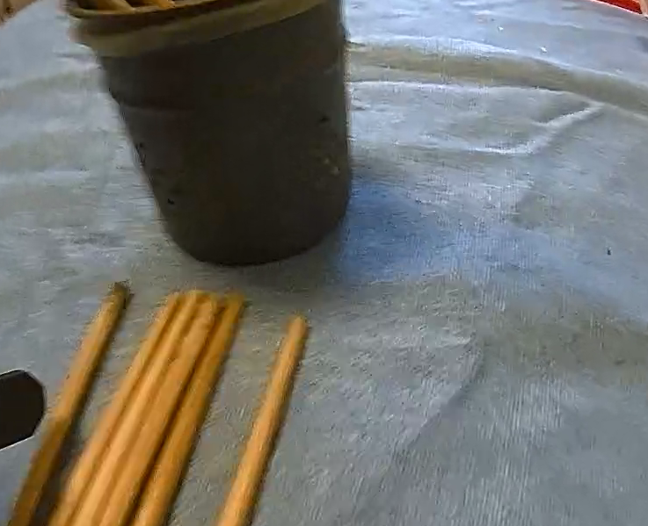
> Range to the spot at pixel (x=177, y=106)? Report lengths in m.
around 0.139 metres
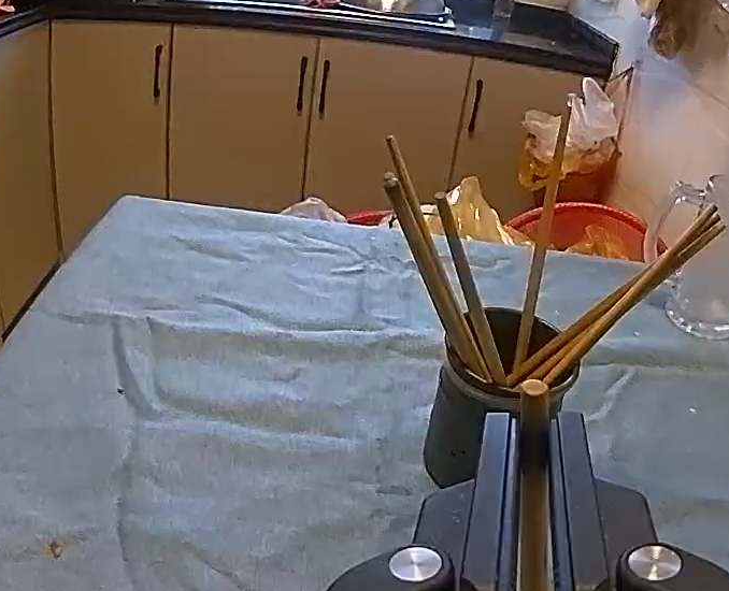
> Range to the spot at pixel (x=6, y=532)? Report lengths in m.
around 0.339 metres
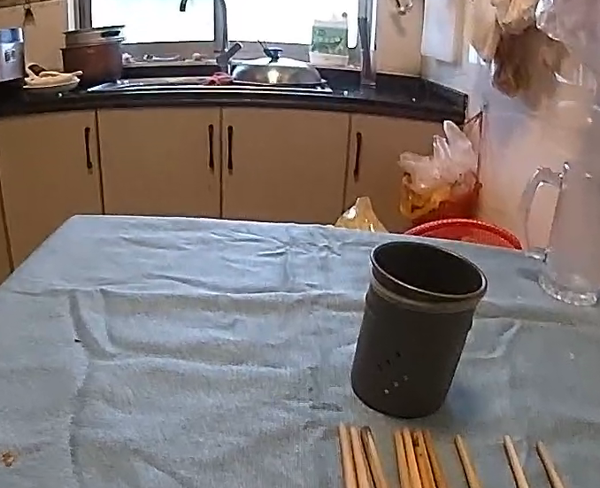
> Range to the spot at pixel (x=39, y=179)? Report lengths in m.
around 1.581 metres
